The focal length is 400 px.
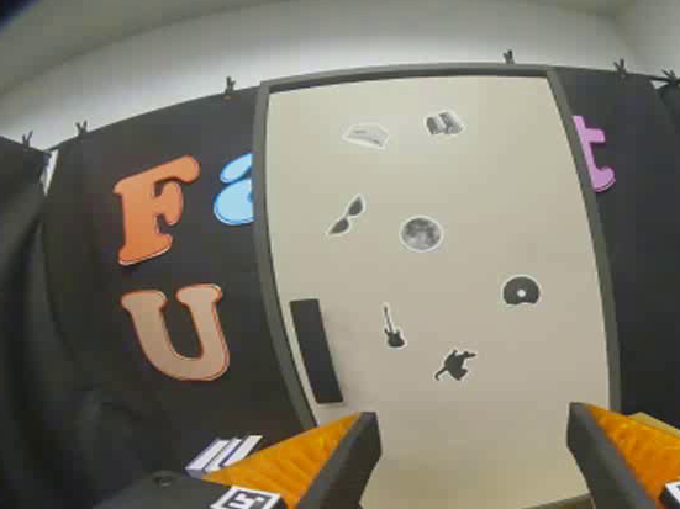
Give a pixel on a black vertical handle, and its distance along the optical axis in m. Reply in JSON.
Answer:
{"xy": [316, 350], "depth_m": 0.409}

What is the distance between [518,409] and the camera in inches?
15.56

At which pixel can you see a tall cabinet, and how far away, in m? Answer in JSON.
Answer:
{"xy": [433, 300], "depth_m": 0.413}

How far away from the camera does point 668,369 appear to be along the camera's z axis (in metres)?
0.890

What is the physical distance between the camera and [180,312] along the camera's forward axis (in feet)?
3.335

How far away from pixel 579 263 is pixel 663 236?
85.8 cm

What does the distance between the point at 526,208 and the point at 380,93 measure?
228 millimetres

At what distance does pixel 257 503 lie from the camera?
8.0cm

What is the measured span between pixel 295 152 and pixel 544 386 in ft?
1.365

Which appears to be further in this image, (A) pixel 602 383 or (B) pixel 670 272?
(B) pixel 670 272

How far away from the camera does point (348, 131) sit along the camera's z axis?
1.443 feet

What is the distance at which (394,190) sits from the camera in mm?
427

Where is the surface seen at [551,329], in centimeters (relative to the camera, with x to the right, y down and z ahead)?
(22.7, 9.5, 39.1)

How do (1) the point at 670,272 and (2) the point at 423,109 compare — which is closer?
(2) the point at 423,109

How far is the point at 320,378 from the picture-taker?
40.8cm

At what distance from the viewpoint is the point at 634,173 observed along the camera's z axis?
94.1cm

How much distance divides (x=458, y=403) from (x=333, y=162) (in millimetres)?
337

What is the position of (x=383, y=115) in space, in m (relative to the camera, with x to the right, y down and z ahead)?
(0.040, -0.181, 0.435)
